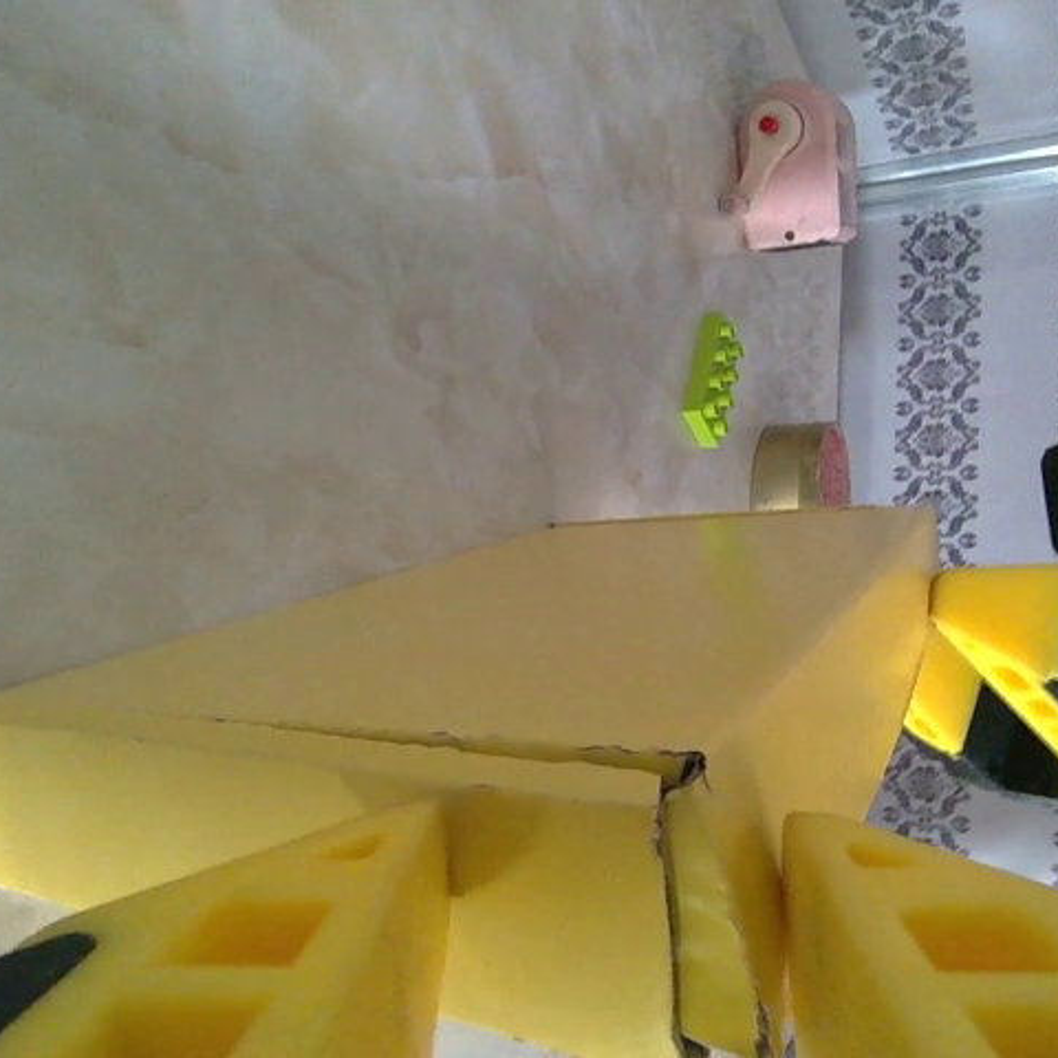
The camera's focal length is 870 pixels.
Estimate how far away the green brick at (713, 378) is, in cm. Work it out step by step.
True size ~ 6.8 cm
Opposite edges: (700, 445), (725, 318)
Size in pixels = sqrt((725 - 700)**2 + (445 - 318)**2) = 129 px
Depth = focal length * true size / size in pixels = 870 * 6.8 / 129 = 45.9 cm
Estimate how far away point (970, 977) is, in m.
0.060
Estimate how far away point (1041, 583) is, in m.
0.230
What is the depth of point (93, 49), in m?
0.163
